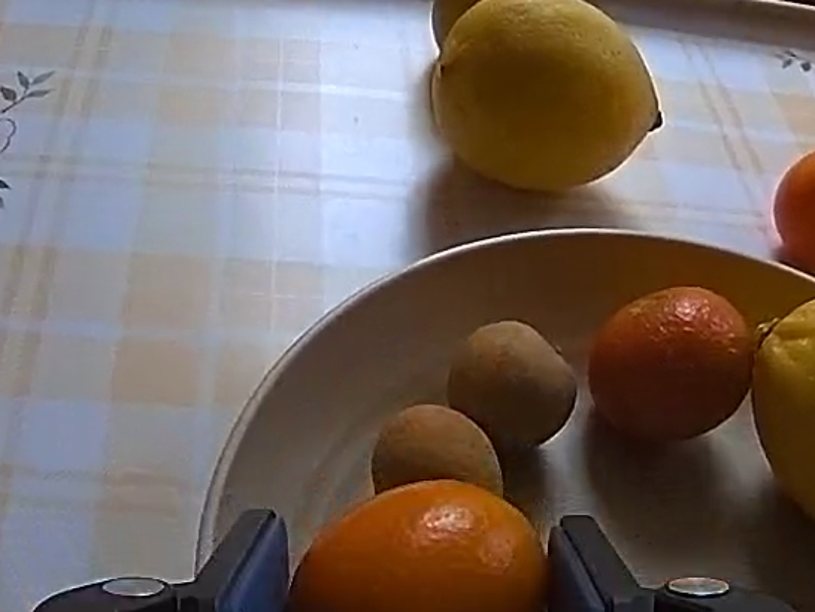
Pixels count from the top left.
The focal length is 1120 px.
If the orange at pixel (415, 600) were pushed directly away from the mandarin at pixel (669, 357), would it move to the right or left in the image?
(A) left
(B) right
A
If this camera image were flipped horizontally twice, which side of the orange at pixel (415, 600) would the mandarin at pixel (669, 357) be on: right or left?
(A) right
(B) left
A
